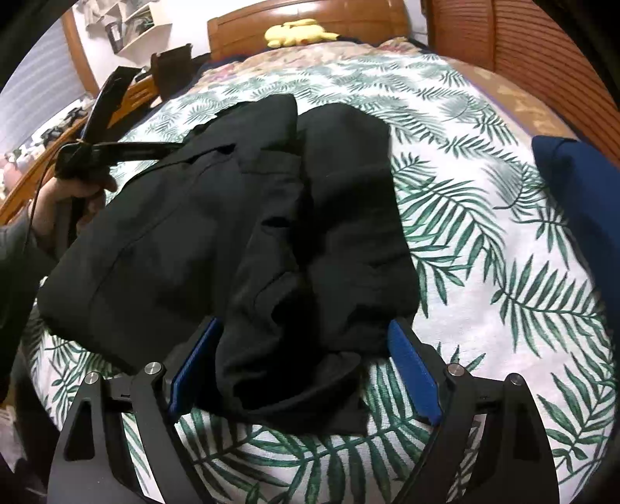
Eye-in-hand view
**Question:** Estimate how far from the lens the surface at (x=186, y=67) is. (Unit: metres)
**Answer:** ~1.053 m

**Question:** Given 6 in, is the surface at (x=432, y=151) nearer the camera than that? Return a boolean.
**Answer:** false

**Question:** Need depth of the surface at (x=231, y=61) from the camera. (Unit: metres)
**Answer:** ~1.150 m

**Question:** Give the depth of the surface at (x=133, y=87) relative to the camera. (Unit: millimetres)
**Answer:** ~1048 mm

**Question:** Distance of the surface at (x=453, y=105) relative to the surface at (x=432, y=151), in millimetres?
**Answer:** ~168 mm

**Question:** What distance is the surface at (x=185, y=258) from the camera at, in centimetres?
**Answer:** ~12.2 cm

